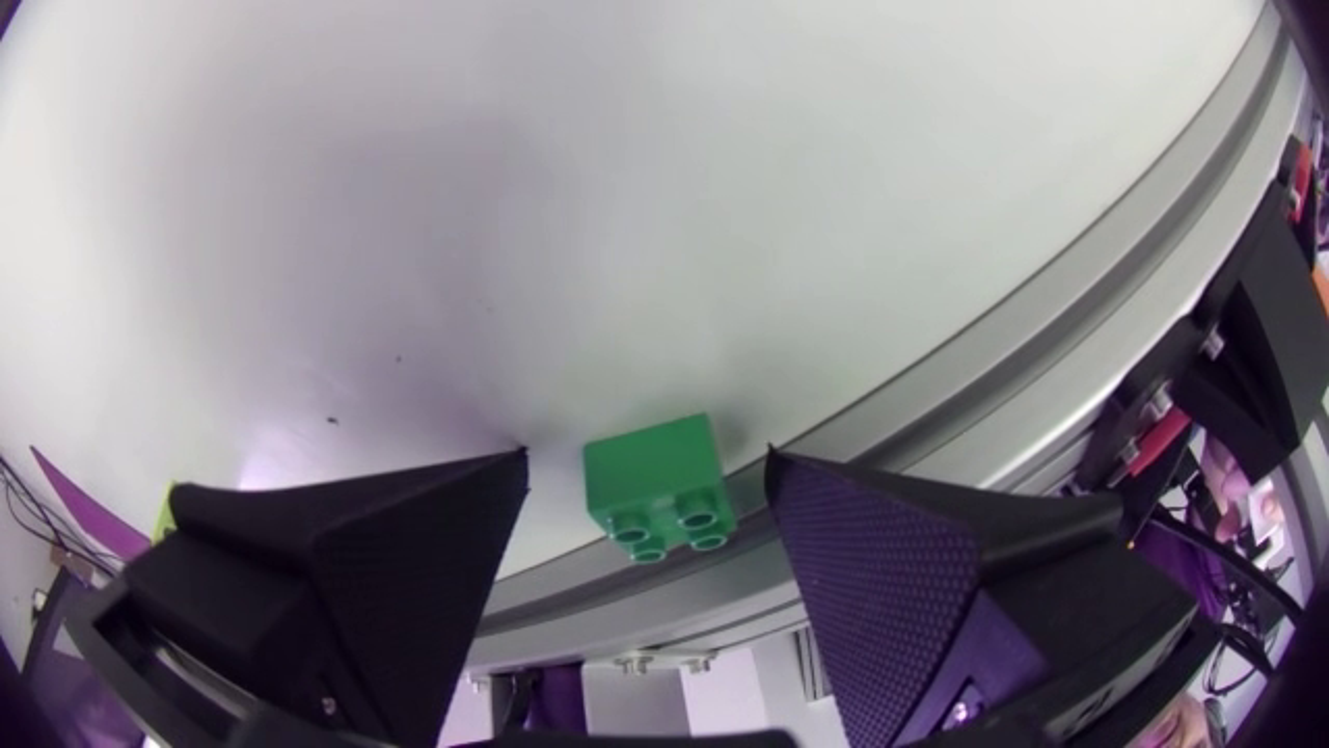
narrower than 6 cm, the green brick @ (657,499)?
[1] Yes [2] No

1

